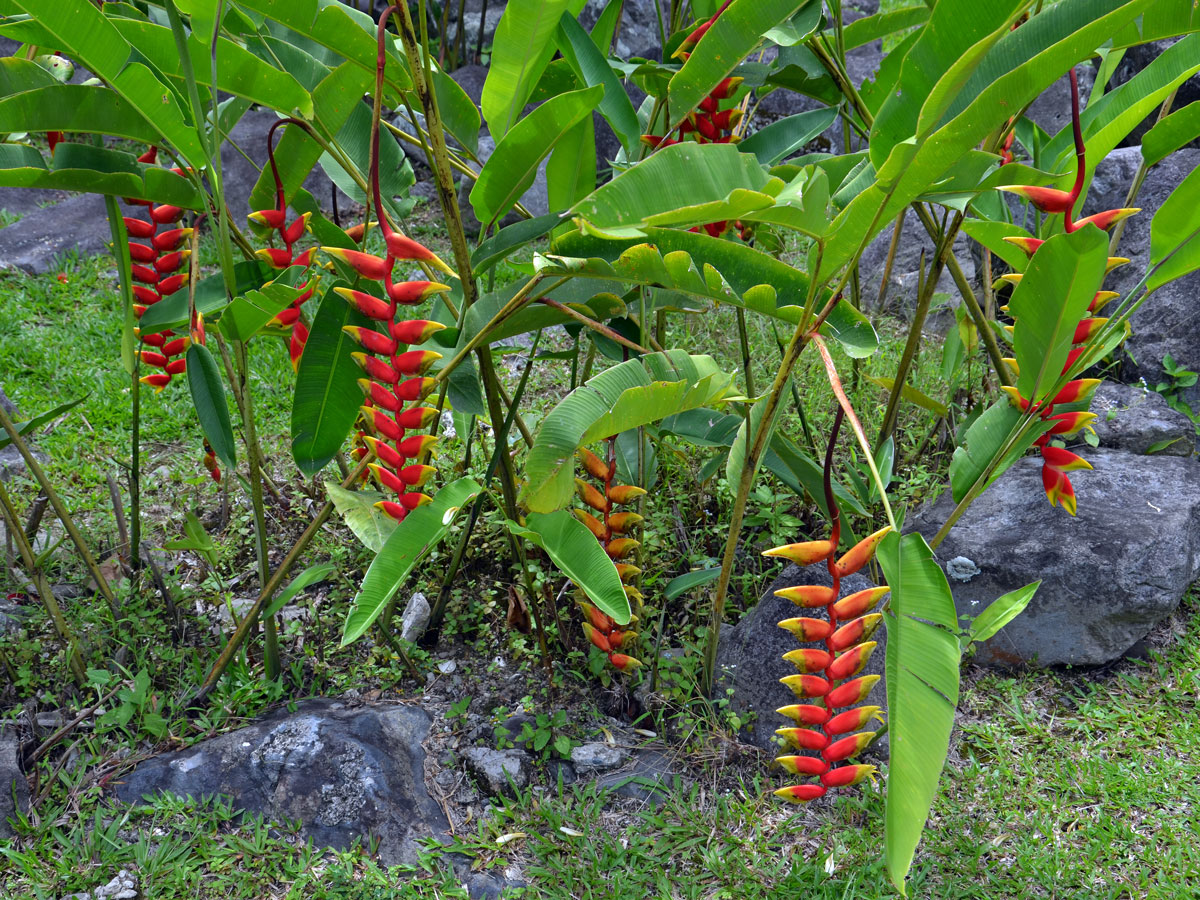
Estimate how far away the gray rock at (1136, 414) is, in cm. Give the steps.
Edges: (1089, 409), (1193, 429)
Actual size ≈ 28.9 cm
Size in pixels = √((1193 - 1089)² + (429 - 409)²) = 106 px
Focal length ≈ 840 px
Depth = focal length × actual size / size in pixels = 840 × 28.9 / 106 = 229.0 cm
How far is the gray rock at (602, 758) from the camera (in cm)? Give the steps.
Edges: (571, 761), (627, 752)
Actual size ≈ 10.5 cm
Size in pixels = √((627 - 571)² + (761 - 752)²) = 57 px
Depth = focal length × actual size / size in pixels = 840 × 10.5 / 57 = 154.7 cm
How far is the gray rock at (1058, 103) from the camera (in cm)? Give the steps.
Edges: (1035, 123), (1095, 68)
Actual size ≈ 33.0 cm
Size in pixels = √((1095 - 1035)² + (123 - 68)²) = 81 px
Depth = focal length × actual size / size in pixels = 840 × 33.0 / 81 = 342.2 cm
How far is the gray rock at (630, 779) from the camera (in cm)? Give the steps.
Edges: (596, 781), (673, 780)
Actual size ≈ 14.1 cm
Size in pixels = √((673 - 596)² + (781 - 780)²) = 77 px
Depth = focal length × actual size / size in pixels = 840 × 14.1 / 77 = 153.8 cm
